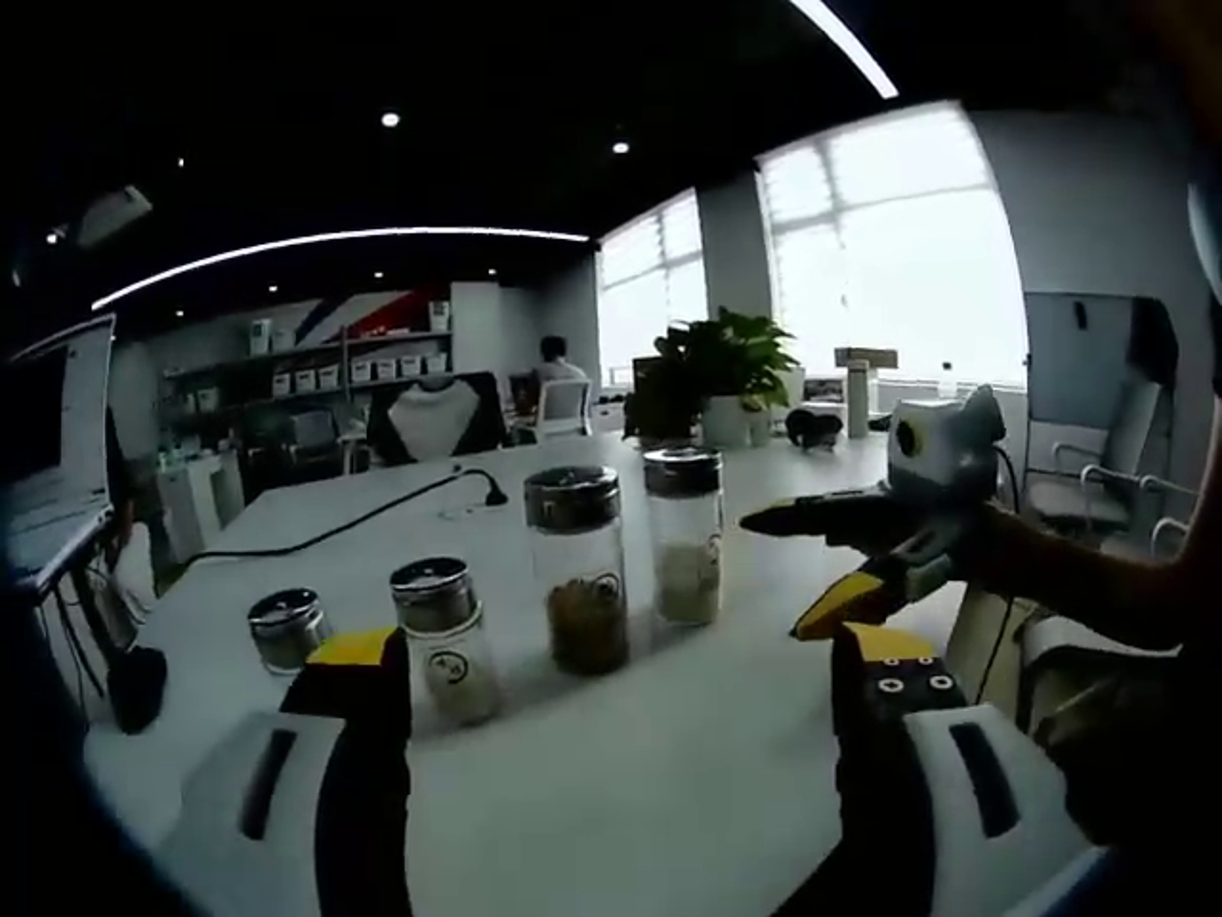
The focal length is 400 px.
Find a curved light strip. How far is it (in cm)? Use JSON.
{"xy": [392, 230], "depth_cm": 274.4}
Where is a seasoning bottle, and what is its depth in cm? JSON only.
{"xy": [569, 501], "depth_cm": 20.4}
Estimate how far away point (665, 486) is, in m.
0.261
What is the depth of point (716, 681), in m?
0.207
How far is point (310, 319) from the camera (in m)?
3.751
